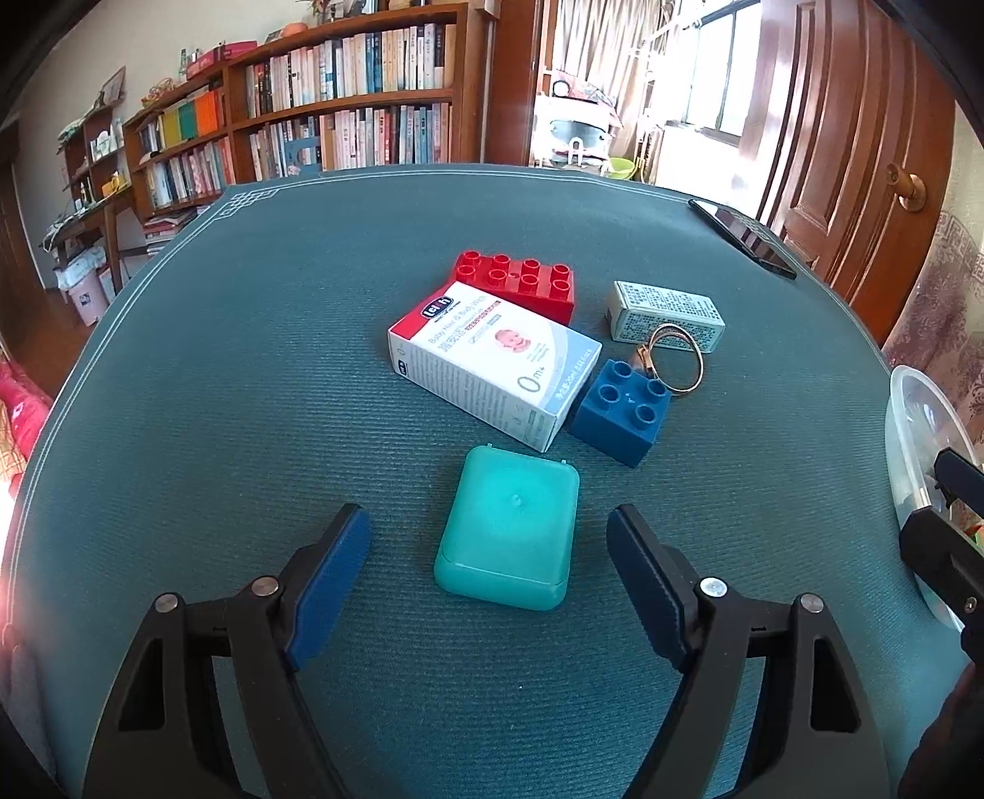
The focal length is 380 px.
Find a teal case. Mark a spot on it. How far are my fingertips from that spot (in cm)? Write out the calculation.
Where the fingertips would meet: pixel (485, 509), depth: about 13.1 cm
Teal case: pixel (509, 529), depth: about 10.7 cm
Forward = object depth - fingertip depth = 10.7 - 13.1 = -2.4 cm
Right of the fingertips: about 0.7 cm
Down from the fingertips: about 0.0 cm
Distance = sqrt(forward^2 + right^2 + down^2) = sqrt((-2.4)^2 + 0.7^2 + 0.0^2) = 2.5 cm
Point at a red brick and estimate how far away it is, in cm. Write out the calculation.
Pixel: (520, 286)
Edge pixels: (451, 272), (574, 297)
Size in pixels = sqrt((574 - 451)^2 + (297 - 272)^2) = 126 px
Actual size: about 6.2 cm
Distance from the camera = focal length * actual size / size in pixels = 380 * 6.2 / 126 = 18.7 cm
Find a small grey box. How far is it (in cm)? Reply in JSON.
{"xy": [668, 317], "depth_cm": 17.1}
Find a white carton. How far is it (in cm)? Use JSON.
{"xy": [492, 363], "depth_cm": 13.5}
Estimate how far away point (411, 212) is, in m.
0.28
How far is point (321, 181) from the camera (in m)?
0.35
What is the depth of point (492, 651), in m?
0.10
